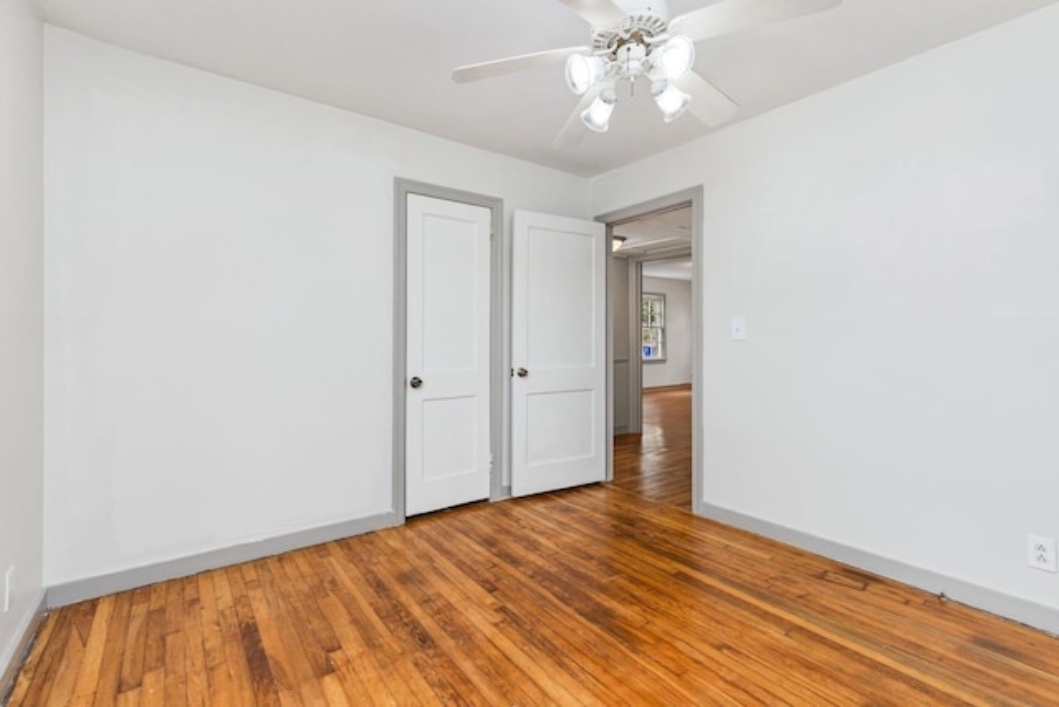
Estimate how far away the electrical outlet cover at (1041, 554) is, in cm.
200.4
